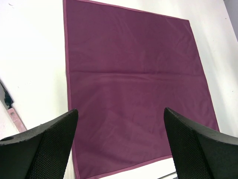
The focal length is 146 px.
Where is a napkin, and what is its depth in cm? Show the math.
Location: (134, 74)
Endpoints: (134, 9), (147, 164)
Size in pixels = √((147 - 134)² + (164 - 9)²) = 156 px
Real size ≈ 47.3 cm
Distance from the camera = focal length × real size / size in pixels = 146 × 47.3 / 156 = 44.3 cm
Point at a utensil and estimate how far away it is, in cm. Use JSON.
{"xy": [15, 120], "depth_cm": 29.5}
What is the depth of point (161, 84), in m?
0.454
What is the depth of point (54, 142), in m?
0.095
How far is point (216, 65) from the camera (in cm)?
58.6
